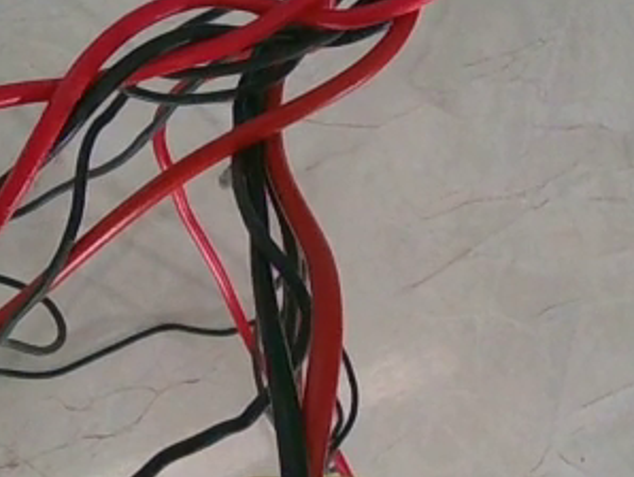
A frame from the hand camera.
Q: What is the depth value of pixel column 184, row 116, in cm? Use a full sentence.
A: Seen from the camera, pixel column 184, row 116 lies at a depth of 21.9 centimeters.
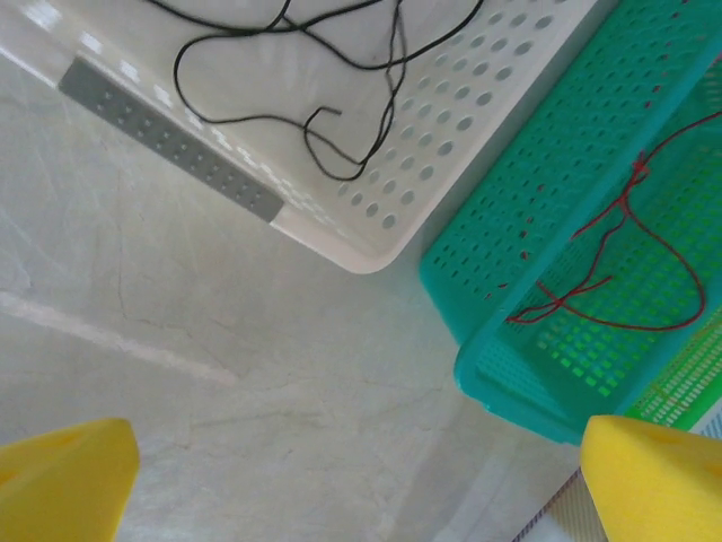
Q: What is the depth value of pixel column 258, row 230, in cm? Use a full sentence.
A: Seen from the camera, pixel column 258, row 230 lies at a depth of 26.5 centimeters.
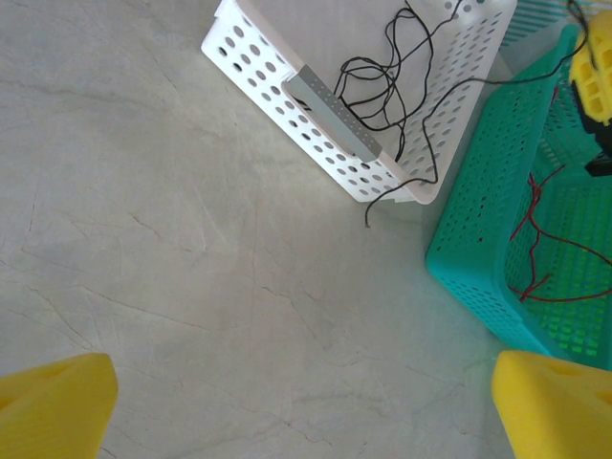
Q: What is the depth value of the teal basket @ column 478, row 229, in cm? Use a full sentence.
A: Seen from the camera, the teal basket @ column 478, row 229 lies at a depth of 35.1 centimeters.
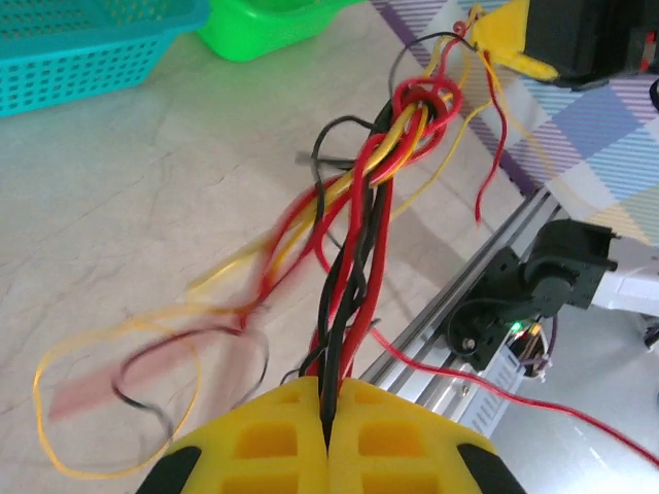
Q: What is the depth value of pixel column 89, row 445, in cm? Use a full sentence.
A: Seen from the camera, pixel column 89, row 445 lies at a depth of 26.7 centimeters.
